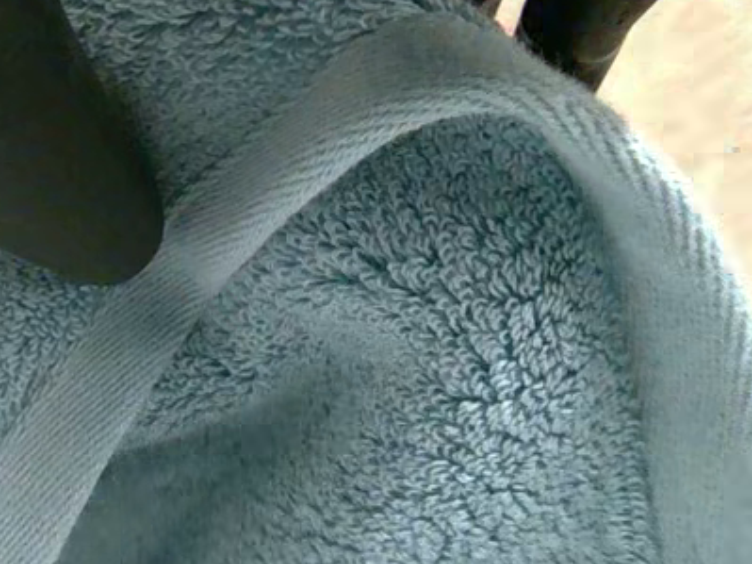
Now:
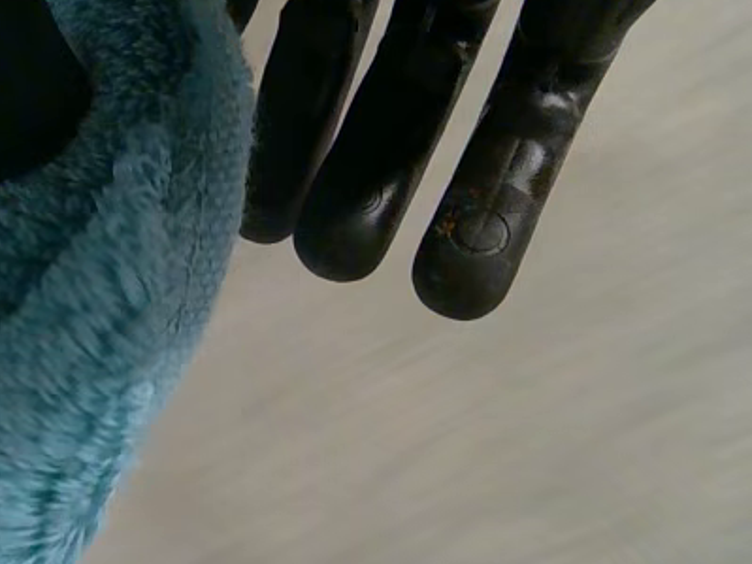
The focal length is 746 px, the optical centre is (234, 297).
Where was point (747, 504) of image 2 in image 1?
out of view
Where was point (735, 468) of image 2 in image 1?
out of view
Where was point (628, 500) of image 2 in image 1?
out of view
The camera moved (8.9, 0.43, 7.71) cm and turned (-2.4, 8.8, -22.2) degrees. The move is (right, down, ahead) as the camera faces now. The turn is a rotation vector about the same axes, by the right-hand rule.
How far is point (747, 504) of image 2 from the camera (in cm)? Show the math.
Match in image 1: out of view, so can't triangulate
Depth by eye: about 51.9 cm
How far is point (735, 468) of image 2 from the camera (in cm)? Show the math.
Match in image 1: out of view, so can't triangulate
Depth by eye: about 52.0 cm
